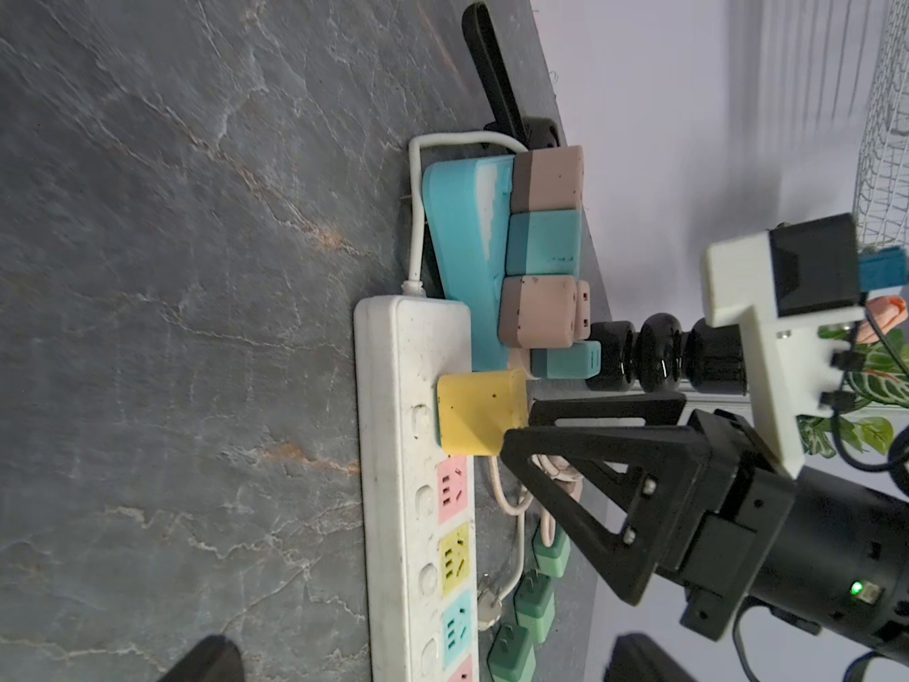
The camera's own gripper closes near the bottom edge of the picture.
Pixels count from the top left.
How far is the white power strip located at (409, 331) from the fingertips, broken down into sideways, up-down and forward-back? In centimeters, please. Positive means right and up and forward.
-0.4, +1.3, +15.7

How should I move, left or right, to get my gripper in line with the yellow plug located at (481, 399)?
right

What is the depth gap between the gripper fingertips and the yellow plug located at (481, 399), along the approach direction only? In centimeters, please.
14.8

